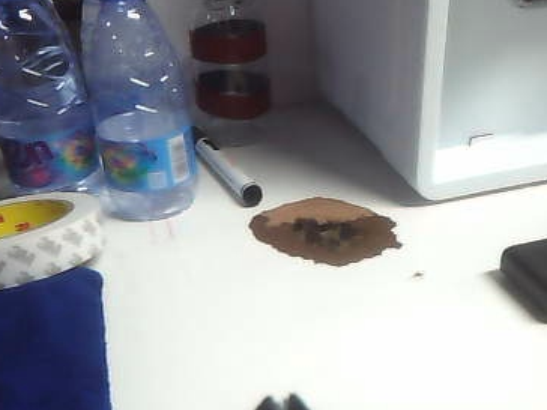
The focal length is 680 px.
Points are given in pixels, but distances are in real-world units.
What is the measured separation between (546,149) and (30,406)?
371 millimetres

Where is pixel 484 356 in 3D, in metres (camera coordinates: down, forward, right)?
(0.076, 0.337, 0.106)

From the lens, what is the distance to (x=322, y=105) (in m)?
0.623

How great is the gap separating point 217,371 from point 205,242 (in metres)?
0.124

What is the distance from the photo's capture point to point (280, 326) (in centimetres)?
37.2

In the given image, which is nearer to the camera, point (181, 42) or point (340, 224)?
point (340, 224)

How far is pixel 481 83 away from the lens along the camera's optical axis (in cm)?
47.3

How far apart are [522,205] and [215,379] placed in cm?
24.0

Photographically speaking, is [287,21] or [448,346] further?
[287,21]

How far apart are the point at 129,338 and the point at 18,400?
0.078 metres

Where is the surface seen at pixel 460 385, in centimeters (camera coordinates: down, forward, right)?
(8.7, 32.2, 9.0)

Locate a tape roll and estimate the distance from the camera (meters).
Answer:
[3, 244], 0.384 meters

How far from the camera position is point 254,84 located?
58.0 centimetres

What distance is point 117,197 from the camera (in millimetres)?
474

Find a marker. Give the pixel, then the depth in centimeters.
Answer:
[229, 173], 50.4 centimeters

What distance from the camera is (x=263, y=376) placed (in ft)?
1.109

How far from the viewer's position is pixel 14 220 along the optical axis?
1.421 feet

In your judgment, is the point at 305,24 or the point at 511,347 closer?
the point at 511,347

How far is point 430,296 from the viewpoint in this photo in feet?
1.247
